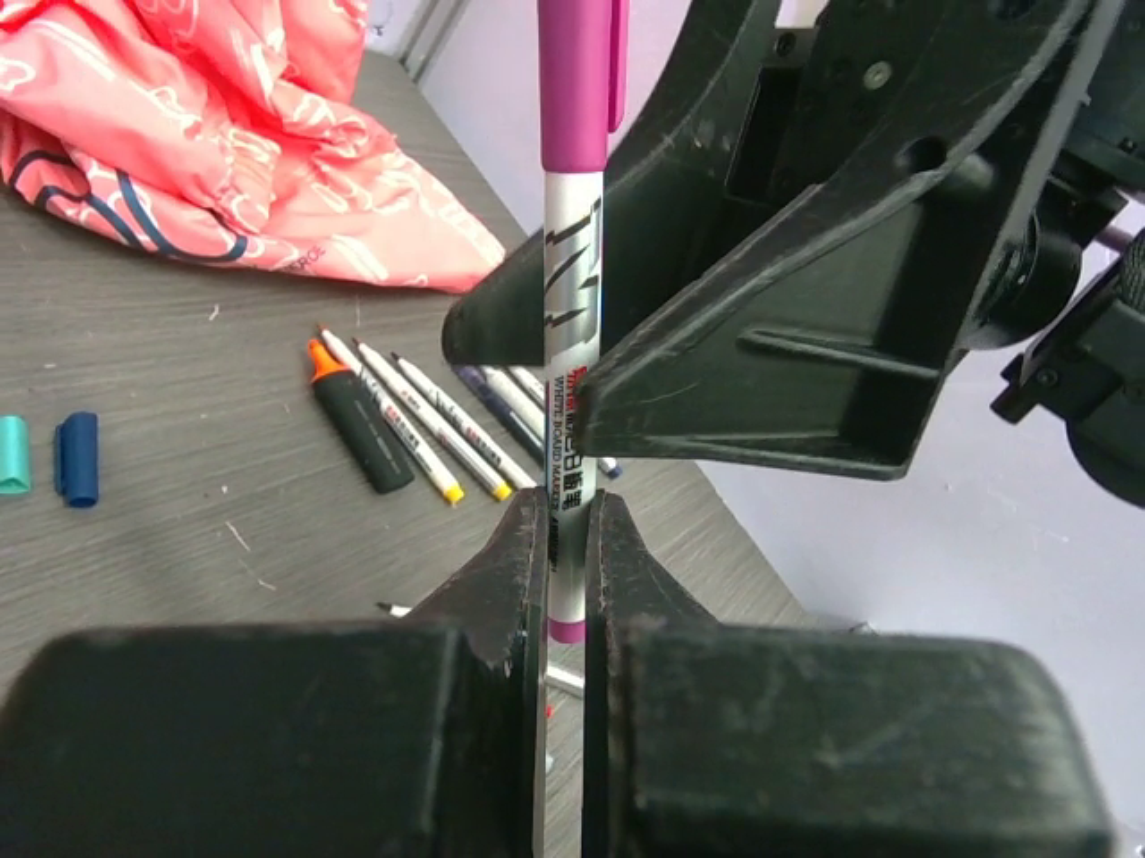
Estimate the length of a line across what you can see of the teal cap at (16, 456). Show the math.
Actual size: about 3.2 cm
Endpoints: (16, 417), (16, 494)
Size in the image = 494 - 417 = 77 px
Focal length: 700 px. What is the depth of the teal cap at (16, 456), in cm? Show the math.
Distance from the camera = focal length * actual size / size in the image = 700 * 3.2 / 77 = 29.1 cm
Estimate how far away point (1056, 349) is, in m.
0.203
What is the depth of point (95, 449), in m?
0.291
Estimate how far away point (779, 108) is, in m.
0.173
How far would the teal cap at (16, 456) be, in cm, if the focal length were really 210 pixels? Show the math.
Distance from the camera = focal length * actual size / size in the image = 210 * 3.2 / 77 = 8.7 cm
